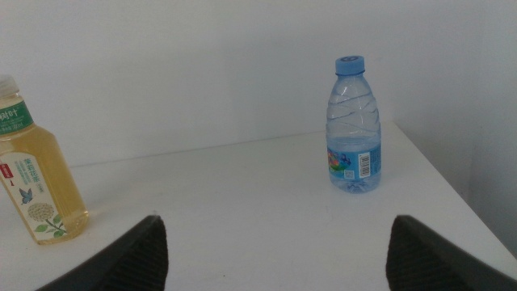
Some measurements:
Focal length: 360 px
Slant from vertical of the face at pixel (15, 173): 5 degrees
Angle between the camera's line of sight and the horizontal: 25 degrees
